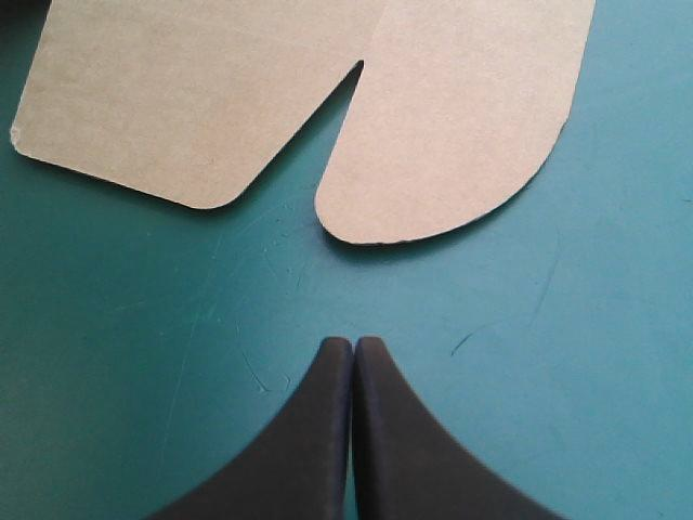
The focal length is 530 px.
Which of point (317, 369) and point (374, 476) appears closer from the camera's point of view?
point (374, 476)

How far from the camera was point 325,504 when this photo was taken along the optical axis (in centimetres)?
6.1

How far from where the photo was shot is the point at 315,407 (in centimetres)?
8.7

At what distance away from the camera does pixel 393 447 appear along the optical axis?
76mm

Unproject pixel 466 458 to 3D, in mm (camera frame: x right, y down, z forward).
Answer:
(17, 31, 74)

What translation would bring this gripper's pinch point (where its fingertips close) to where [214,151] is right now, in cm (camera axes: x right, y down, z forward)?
(-6.2, -7.1, 12.7)

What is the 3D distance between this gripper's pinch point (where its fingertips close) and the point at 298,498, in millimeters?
60

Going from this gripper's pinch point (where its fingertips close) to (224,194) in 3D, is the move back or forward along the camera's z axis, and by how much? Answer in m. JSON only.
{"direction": "forward", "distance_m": 0.117}

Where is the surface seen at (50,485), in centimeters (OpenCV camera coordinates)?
(-10.9, 9.3, 19.9)

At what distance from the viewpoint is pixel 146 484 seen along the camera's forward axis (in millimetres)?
196

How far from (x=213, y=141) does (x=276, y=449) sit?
198mm

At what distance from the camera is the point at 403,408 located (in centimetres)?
8.8

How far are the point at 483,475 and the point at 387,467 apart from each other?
12 mm

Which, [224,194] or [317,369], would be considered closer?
[317,369]

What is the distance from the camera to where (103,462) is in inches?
7.90

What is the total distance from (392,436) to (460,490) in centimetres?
1.6

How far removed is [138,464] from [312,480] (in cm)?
16.0

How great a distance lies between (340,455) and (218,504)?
2.0 cm

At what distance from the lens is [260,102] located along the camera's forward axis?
0.258m

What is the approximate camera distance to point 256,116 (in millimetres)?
255

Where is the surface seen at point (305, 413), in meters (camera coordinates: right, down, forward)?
(-0.006, 0.028, 0.086)

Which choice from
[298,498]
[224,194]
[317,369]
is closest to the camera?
[298,498]

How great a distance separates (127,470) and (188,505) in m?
0.162

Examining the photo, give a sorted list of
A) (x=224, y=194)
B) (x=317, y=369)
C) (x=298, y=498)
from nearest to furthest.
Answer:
1. (x=298, y=498)
2. (x=317, y=369)
3. (x=224, y=194)

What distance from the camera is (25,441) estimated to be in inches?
8.11

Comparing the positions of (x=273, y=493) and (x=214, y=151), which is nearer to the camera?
(x=273, y=493)
